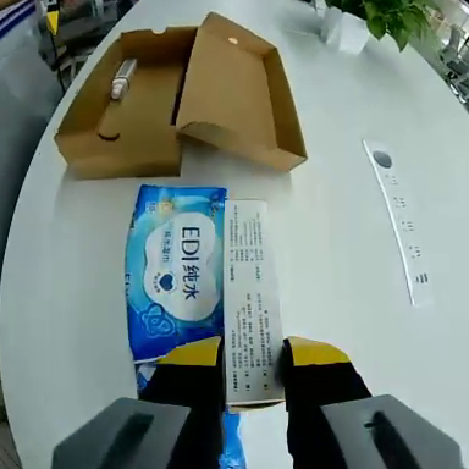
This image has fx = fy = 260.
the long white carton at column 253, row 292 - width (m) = 0.026
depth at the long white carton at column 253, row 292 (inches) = 4.8
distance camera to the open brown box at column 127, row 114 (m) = 0.357
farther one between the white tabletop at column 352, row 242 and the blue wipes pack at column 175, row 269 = white tabletop
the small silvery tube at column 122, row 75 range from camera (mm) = 360
